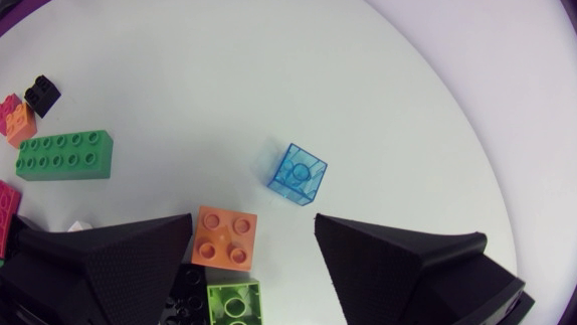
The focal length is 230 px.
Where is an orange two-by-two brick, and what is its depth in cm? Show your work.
Pixel: (224, 237)
Endpoints: (194, 234), (254, 243)
Size in the image = sqrt((254 - 194)^2 + (243 - 234)^2) = 61 px
Real size: about 3.1 cm
Distance = focal length * real size / size in the image = 230 * 3.1 / 61 = 11.7 cm
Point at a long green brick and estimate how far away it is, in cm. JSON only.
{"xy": [64, 155], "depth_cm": 12.4}
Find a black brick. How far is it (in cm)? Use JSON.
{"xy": [185, 306], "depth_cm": 10.9}
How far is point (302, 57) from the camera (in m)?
0.23
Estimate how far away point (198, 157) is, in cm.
16.6
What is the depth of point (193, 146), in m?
0.17
